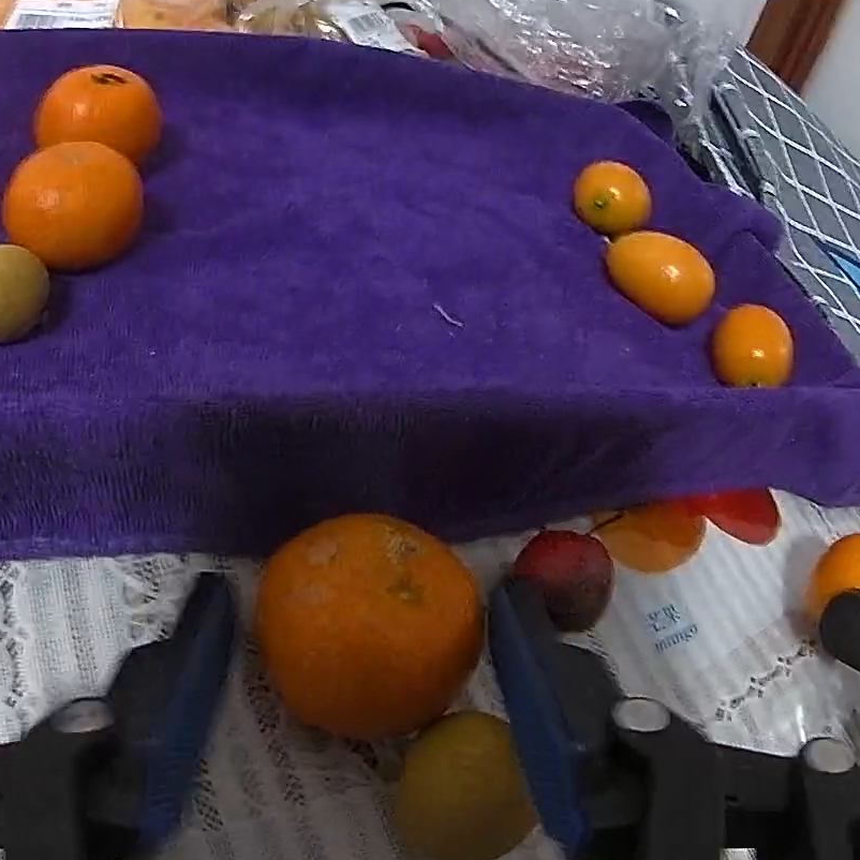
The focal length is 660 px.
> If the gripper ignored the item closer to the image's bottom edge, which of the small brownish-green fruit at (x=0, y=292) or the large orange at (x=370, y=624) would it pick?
The small brownish-green fruit
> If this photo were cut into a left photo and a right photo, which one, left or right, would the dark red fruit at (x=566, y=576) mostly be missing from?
Left
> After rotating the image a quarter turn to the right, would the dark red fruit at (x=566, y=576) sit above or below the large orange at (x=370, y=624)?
Below
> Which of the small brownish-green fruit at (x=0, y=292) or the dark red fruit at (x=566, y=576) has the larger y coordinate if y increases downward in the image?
The dark red fruit
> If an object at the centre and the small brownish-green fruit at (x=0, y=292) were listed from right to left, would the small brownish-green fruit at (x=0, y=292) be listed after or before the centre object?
After
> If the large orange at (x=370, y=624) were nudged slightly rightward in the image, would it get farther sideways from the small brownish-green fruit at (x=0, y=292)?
Yes
